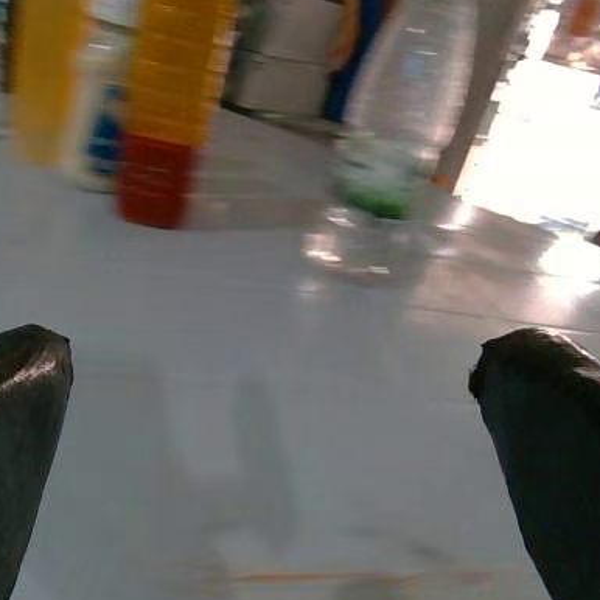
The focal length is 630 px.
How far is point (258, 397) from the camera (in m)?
0.261
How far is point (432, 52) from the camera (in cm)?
36.2
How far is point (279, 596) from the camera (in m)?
0.175
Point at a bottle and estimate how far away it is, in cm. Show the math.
Location: (406, 98)
Opposite edges: (354, 91), (456, 125)
Apparent span = sqrt((456 - 354)^2 + (125 - 91)^2) = 108 px
True span ≈ 6.8 cm
Depth = focal length * true span / apparent span = 630 * 6.8 / 108 = 39.7 cm
